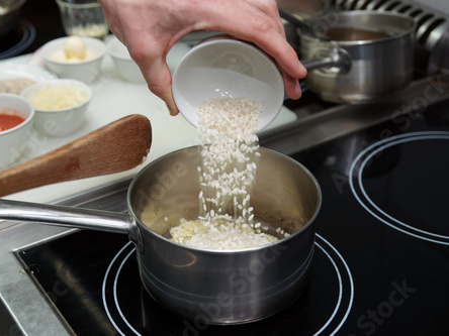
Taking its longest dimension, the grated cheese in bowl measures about three inches.
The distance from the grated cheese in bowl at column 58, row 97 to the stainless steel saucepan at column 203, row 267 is sixteen inches.
